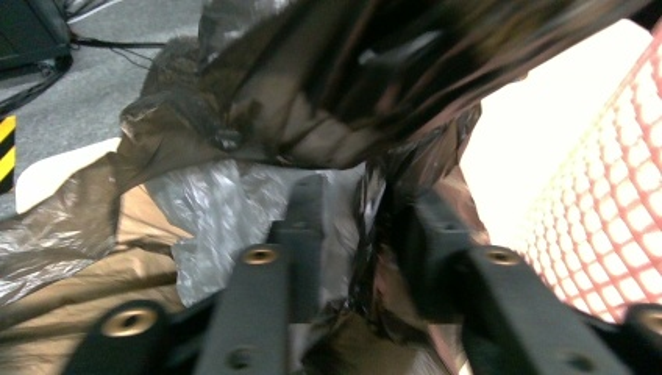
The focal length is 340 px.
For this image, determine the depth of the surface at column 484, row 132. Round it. 0.4 m
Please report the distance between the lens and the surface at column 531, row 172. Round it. 0.3 m
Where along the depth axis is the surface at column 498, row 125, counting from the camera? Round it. 0.4 m
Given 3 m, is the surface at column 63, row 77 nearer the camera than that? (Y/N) Y
